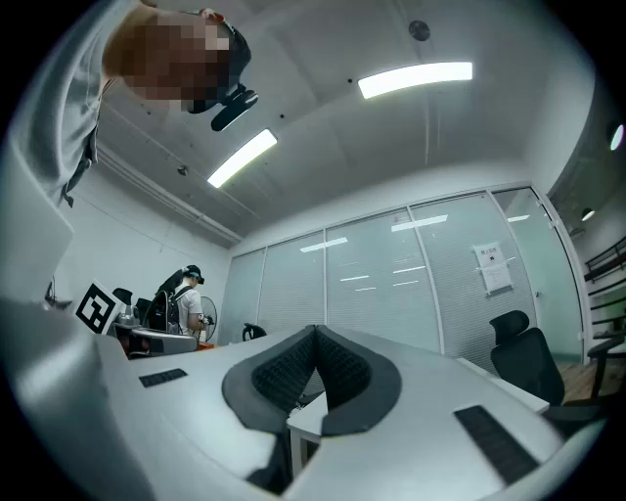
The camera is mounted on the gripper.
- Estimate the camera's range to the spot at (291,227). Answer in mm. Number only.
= 2516
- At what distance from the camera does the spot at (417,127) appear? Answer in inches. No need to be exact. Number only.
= 68
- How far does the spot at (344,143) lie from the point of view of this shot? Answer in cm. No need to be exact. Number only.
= 219
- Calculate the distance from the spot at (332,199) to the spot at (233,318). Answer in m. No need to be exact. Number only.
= 2.71
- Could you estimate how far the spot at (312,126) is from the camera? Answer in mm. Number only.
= 1957
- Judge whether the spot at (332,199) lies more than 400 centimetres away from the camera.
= no
